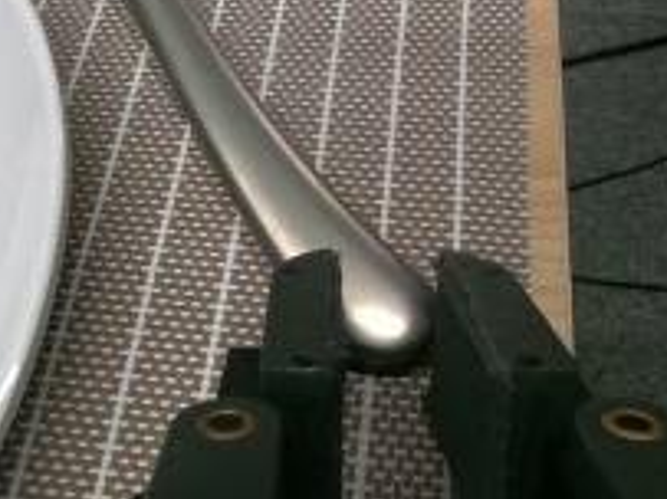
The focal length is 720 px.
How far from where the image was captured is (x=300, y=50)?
146 mm

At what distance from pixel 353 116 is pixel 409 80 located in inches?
0.56

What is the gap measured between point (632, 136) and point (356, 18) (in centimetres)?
81.5

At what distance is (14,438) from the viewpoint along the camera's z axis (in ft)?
0.36

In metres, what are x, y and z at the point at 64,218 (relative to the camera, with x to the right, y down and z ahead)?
(-0.041, -0.005, 0.107)

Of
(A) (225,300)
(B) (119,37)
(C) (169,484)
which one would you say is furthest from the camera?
(B) (119,37)

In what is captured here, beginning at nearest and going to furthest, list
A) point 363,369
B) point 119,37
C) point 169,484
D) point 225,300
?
point 169,484 < point 363,369 < point 225,300 < point 119,37

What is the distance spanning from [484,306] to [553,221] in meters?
0.05

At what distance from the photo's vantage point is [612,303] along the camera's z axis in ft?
2.55

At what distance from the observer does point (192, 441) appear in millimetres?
65

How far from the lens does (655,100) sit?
901mm

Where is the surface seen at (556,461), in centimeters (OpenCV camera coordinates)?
(2.3, 2.2, 7.3)

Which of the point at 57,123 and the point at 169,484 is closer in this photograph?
the point at 169,484

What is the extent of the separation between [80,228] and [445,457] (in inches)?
2.89

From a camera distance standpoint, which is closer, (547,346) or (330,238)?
(547,346)

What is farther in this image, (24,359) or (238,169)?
(238,169)

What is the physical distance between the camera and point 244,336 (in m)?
0.12

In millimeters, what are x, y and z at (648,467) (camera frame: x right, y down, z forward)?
(28, 19, 63)

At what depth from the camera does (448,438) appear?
98mm

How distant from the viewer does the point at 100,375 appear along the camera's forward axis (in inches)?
4.48

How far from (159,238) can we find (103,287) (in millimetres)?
13

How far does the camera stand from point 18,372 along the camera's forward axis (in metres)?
0.10

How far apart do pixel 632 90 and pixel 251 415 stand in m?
0.95
